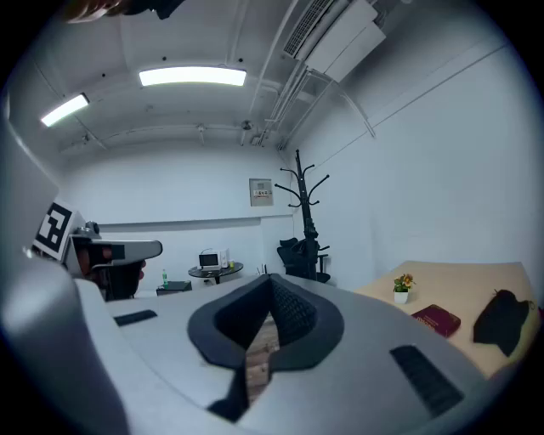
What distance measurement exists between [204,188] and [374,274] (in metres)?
2.695

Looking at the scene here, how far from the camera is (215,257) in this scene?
1.617 m

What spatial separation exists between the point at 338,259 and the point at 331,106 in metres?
2.146

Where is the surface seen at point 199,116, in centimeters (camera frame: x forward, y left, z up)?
(174.1, 127.1, 170.1)

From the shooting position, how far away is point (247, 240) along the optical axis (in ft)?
7.218

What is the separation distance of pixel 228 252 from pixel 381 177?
2106mm

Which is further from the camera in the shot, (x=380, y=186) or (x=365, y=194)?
(x=365, y=194)

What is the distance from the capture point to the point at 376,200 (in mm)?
1103

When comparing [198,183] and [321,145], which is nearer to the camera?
[321,145]

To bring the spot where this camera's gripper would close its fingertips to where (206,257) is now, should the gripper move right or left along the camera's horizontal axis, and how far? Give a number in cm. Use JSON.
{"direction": "left", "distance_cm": 89.7}

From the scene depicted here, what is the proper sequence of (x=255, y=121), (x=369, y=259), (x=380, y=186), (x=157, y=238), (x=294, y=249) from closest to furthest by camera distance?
(x=294, y=249)
(x=380, y=186)
(x=369, y=259)
(x=157, y=238)
(x=255, y=121)

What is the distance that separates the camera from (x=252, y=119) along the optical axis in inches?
79.71

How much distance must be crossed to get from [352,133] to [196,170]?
95.41 inches

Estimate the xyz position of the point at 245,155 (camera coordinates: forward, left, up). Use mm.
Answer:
(2393, 537, 1179)

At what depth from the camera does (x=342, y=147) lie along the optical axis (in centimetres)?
141.6

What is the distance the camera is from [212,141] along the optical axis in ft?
7.174

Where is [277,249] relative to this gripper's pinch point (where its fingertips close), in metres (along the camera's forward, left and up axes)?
(2.047, -0.097, -0.551)

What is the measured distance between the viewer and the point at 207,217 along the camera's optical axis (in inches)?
77.91

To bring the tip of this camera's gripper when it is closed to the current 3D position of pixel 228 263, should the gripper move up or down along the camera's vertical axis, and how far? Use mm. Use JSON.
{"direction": "down", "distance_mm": 635}

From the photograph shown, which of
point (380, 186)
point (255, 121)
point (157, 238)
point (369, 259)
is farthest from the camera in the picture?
point (255, 121)

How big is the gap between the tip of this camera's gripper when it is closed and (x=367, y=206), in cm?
151.3

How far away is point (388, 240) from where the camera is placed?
99.1cm

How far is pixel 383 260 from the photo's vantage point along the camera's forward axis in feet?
3.361

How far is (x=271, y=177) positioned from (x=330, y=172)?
1.191 metres

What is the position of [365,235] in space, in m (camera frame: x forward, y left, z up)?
(1.228, -1.036, -0.239)

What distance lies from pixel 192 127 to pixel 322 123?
206.6 centimetres

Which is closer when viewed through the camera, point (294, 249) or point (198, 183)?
point (294, 249)
